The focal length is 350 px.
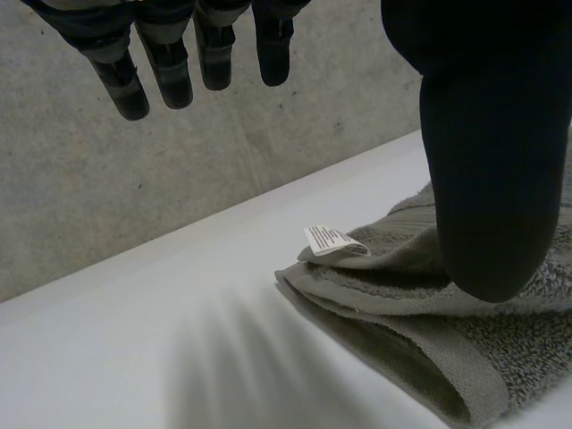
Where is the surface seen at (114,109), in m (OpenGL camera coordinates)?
(-0.297, 0.186, -0.601)

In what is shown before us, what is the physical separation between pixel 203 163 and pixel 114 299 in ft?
1.050

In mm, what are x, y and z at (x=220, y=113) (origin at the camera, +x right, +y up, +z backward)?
(-126, 197, -666)

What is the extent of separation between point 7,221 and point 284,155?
19.64 inches

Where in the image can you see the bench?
(134,340)

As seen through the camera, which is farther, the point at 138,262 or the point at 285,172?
the point at 285,172

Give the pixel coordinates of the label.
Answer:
(333, 239)

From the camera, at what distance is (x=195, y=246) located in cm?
53.6

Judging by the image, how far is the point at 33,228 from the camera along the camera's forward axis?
0.587m

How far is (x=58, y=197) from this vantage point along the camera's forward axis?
1.943 feet

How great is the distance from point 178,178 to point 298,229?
308mm

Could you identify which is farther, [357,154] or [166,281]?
[357,154]

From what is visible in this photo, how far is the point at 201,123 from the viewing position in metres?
0.657

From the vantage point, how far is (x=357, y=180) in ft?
1.924

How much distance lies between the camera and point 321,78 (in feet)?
2.390

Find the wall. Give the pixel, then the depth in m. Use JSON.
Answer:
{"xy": [108, 178], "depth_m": 0.615}

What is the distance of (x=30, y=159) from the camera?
1.866 ft

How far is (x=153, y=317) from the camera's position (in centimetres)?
35.3

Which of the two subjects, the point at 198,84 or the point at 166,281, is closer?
the point at 166,281

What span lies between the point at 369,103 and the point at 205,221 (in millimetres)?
443

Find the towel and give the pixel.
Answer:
(428,303)
